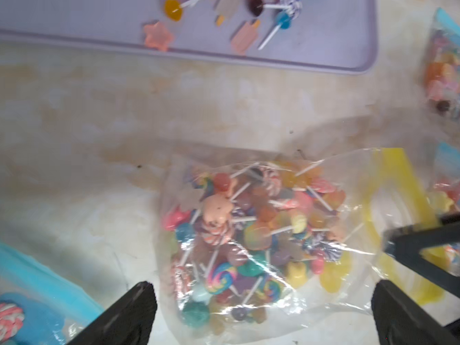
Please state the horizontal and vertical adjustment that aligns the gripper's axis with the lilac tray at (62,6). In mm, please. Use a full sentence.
To line the gripper up with the lilac tray at (62,6), it should move 138 millimeters left and 109 millimeters up.
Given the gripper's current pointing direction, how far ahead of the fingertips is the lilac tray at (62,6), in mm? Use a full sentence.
In the pointing direction, the distance still to close between the jaws and the lilac tray at (62,6) is 128 millimeters.
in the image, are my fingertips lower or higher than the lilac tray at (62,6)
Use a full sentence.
In the image, the fingertips appear lower than the lilac tray at (62,6).
